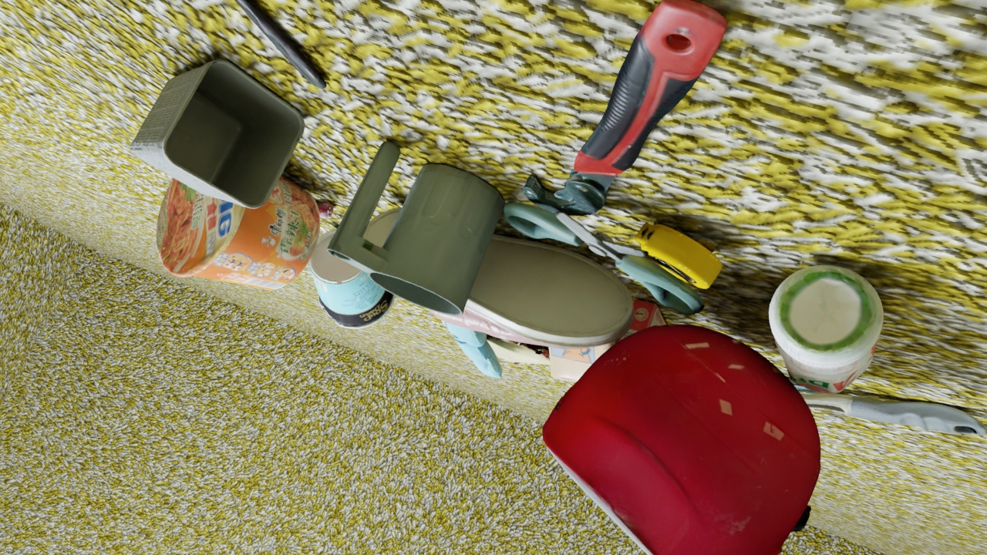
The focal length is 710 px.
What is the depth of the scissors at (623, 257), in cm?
55.6
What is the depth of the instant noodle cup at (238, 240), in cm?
75.7
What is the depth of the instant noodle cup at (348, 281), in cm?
93.4
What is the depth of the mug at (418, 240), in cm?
57.9
